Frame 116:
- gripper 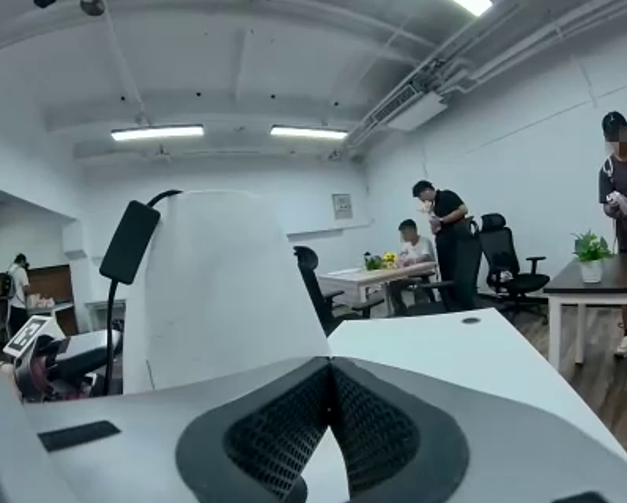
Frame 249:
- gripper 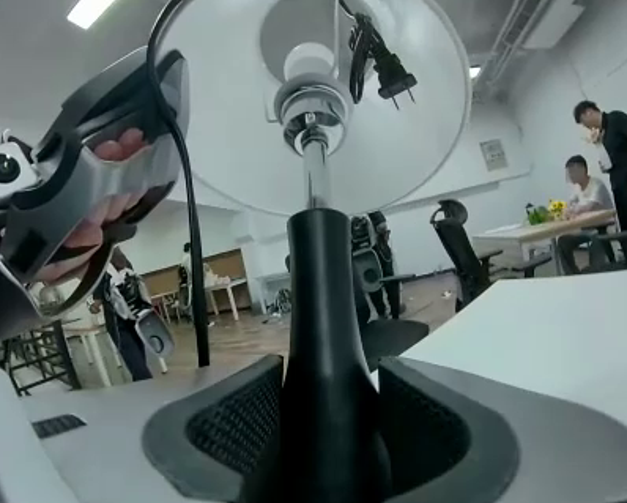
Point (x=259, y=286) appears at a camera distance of sixteen feet.
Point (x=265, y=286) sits sixteen feet from the camera.
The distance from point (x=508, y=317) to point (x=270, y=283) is sixteen feet.
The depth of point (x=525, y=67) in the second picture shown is seven feet.
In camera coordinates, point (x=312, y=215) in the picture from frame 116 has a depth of fifteen feet.
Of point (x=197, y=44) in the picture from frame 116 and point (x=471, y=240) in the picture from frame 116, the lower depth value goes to point (x=471, y=240) in the picture from frame 116.
